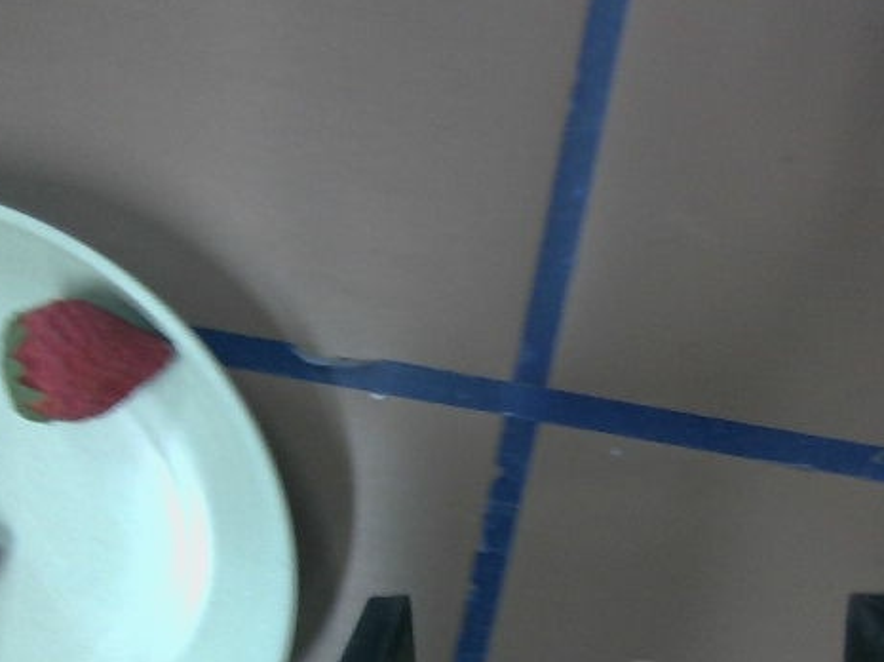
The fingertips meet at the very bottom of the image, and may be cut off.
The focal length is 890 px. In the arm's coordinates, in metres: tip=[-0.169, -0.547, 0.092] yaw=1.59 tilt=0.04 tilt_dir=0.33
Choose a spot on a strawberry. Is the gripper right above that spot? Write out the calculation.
Strawberry: at (78, 360)
Spot straight below the gripper: (609, 476)
Error right in the picture ≈ -0.125 m
Error up in the picture ≈ 0.040 m
Picture right, in the arm's axes = (cos(yaw), sin(yaw)) = (cos(1.59), sin(1.59)) = (-0.019, 1.000)
Picture up, in the arm's axes = (-sin(yaw), cos(yaw)) = (-1.000, -0.019)
Move = error right × picture right + error up × picture up = -0.125 × (-0.019, 1.000) + 0.040 × (-1.000, -0.019) = (-0.038, -0.126) m
Goal = tip + move = (-0.169, -0.547) + (-0.038, -0.126) = (-0.207, -0.673) m
Distance to move = √((-0.038)² + (-0.126)²) = 0.132 m
Lined up (within 0.02 m)? 0.132 ≥ 0.02, so no
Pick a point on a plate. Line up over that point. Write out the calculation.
Plate: at (128, 617)
Spot straight below the gripper: (609, 476)
Error right in the picture ≈ -0.137 m
Error up in the picture ≈ -0.038 m
Picture right, in the arm's axes = (cos(yaw), sin(yaw)) = (cos(1.59), sin(1.59)) = (-0.019, 1.000)
Picture up, in the arm's axes = (-sin(yaw), cos(yaw)) = (-1.000, -0.019)
Move = error right × picture right + error up × picture up = -0.137 × (-0.019, 1.000) + (-0.038) × (-1.000, -0.019) = (0.041, -0.136) m
Goal = tip + move = (-0.169, -0.547) + (0.041, -0.136) = (-0.128, -0.683) m
Distance to move = √(0.041² + (-0.136)²) = 0.142 m
Lined up to begin with (within 0.02 m)? 0.142 ≥ 0.02, so no
